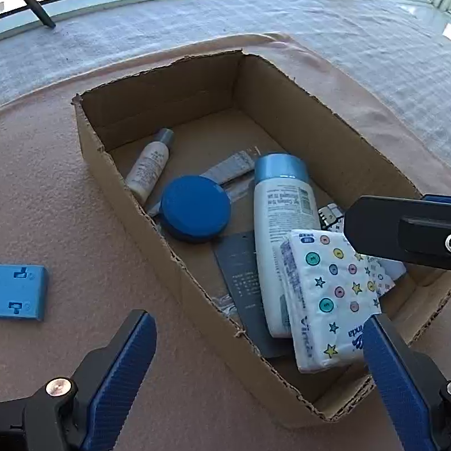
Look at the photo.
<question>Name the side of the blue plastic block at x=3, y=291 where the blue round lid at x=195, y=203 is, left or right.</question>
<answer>right</answer>
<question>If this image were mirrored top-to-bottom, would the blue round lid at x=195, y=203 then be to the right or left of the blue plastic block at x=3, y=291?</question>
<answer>right</answer>
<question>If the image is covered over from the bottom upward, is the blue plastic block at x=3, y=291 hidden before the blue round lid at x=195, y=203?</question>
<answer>yes</answer>
